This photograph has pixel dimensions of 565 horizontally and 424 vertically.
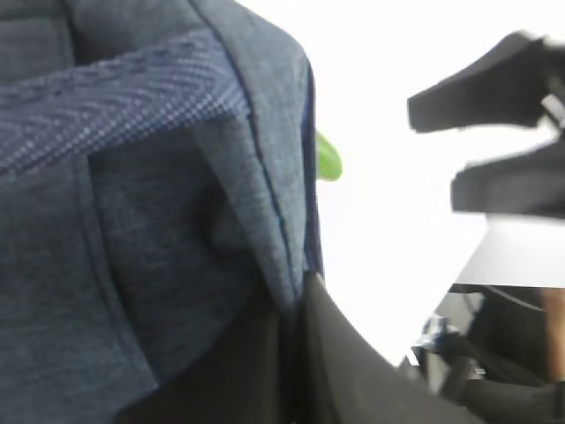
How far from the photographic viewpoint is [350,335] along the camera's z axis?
85 mm

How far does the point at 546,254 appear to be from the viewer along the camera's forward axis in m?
0.69

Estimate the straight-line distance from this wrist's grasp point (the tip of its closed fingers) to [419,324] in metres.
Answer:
0.47

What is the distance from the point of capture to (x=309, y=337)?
0.278 ft

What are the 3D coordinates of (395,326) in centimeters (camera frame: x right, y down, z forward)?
(13.1, 14.9, 50.4)

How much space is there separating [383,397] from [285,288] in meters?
0.04

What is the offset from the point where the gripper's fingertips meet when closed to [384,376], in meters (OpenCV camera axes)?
(0.014, -0.003, -0.050)

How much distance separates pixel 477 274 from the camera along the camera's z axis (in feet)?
2.46

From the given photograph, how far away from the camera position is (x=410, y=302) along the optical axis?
532mm

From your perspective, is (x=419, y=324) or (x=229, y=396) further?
(x=419, y=324)

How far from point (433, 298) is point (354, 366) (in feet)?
1.76

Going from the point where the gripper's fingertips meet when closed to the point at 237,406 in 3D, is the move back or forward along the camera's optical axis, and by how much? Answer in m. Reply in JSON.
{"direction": "back", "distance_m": 0.062}

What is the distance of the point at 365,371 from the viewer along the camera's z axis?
72 millimetres

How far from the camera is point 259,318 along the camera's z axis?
0.09 meters

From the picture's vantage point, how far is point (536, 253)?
69.7 centimetres

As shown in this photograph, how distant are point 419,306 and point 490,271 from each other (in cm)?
27.2

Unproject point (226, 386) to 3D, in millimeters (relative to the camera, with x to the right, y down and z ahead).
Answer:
(-8, 28, 65)

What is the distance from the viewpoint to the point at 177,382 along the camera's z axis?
66 millimetres

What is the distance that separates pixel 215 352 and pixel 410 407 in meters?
0.03

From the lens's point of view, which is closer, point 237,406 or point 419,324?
point 237,406

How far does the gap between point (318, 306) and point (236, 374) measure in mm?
31

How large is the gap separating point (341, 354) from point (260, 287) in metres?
0.03

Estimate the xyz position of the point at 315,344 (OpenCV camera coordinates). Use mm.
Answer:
(6, 27, 81)
